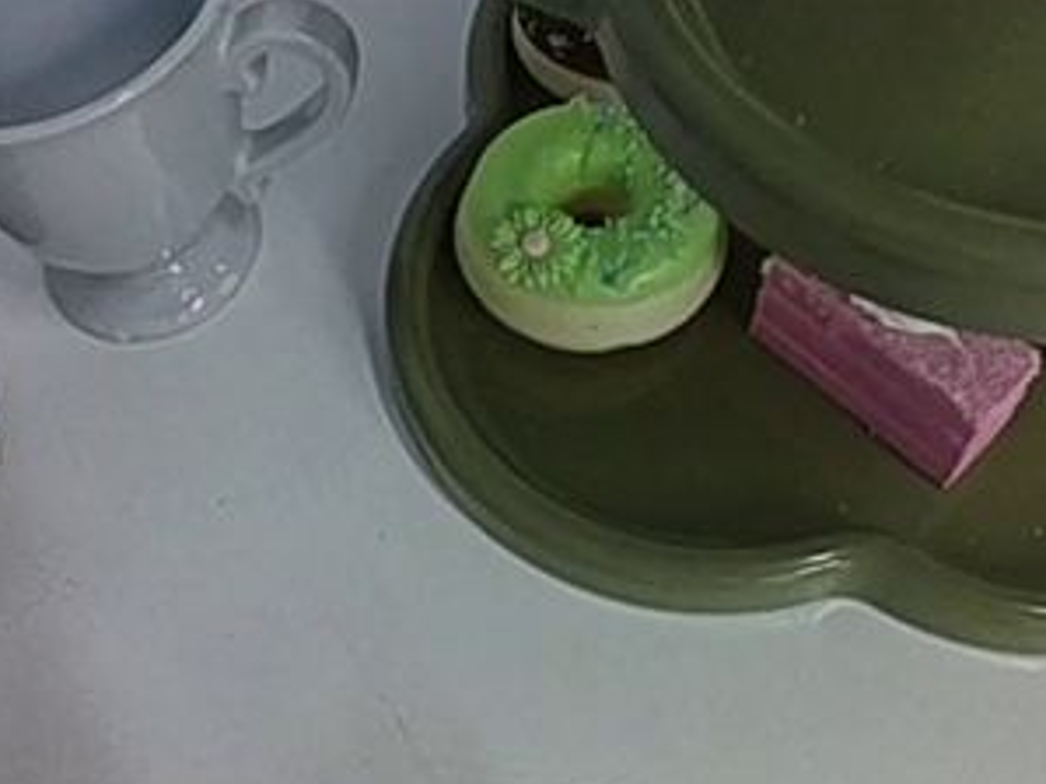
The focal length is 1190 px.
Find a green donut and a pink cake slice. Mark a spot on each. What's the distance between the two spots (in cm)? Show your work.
Green donut: at (589, 246), depth ≈ 28.5 cm
Pink cake slice: at (925, 386), depth ≈ 26.8 cm
Offset across the image ≈ 8.4 cm
Depth offset = 28.5 − 26.8 = 1.7 cm
Distance = √(offset across the image² + depth offset²) = √(8.4² + 1.7²) = 8.6 cm
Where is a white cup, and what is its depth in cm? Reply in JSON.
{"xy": [68, 50], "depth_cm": 28.0}
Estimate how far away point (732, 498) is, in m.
0.276
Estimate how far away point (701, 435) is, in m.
0.286
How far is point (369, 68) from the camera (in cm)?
35.7
